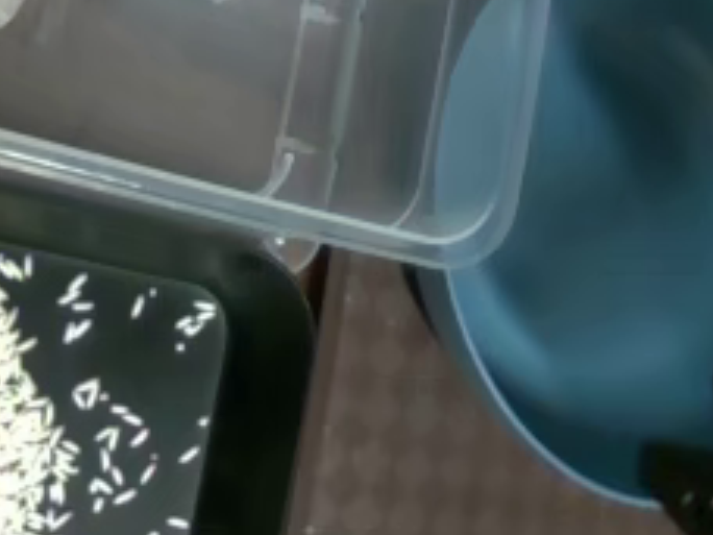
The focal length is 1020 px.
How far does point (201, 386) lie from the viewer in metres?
0.317

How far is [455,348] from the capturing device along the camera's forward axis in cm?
32.1

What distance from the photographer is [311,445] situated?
1.105 feet

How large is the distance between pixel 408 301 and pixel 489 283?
0.112ft

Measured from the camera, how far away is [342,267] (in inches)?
13.54

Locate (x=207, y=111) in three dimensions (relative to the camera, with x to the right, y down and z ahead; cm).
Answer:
(-4.7, -4.9, 31.7)

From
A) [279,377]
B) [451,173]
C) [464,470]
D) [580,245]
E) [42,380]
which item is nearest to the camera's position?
[451,173]

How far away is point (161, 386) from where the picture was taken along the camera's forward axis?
1.020 ft

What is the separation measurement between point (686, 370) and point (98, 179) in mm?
277

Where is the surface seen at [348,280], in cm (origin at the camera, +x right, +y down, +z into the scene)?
(-0.3, 0.4, 34.6)

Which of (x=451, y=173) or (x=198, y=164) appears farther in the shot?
(x=198, y=164)

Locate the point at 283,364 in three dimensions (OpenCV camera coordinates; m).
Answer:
(-0.023, 0.029, 0.315)

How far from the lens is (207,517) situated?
1.036 ft

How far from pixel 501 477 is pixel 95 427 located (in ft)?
0.496

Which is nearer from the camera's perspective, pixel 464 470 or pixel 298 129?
pixel 298 129

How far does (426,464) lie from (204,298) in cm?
10.1

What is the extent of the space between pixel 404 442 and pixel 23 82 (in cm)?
17.3

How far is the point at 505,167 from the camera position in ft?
0.821

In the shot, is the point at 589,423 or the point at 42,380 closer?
the point at 42,380

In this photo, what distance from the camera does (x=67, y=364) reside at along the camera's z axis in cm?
29.6

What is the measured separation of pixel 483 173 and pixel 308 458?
5.02 inches

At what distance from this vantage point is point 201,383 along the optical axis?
31.7 centimetres

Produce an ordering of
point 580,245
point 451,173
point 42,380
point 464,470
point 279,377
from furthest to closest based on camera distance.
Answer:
point 580,245
point 464,470
point 279,377
point 42,380
point 451,173
